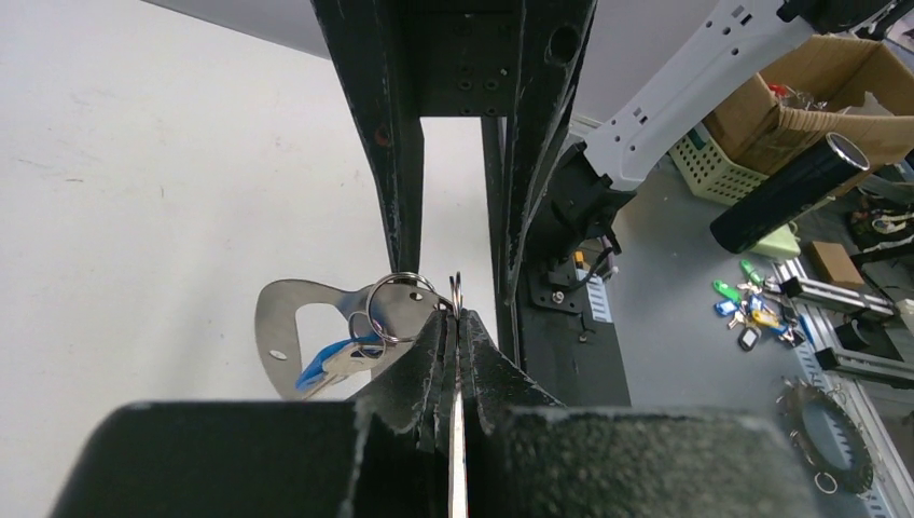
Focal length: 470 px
Question: Which way should the cardboard box at (825, 92) slide to get closer to the centre of the photo, left or right?
[a] left
[b] right
Answer: a

Question: Left or right: which direction should I push the cardboard box at (825, 92) to widen its gap from the photo's centre line?
[a] left
[b] right
Answer: b

Question: If you ran np.flipud on the photo, which side would the black cylinder at (790, 194) appear on, right or left?
[a] left
[b] right
Answer: b

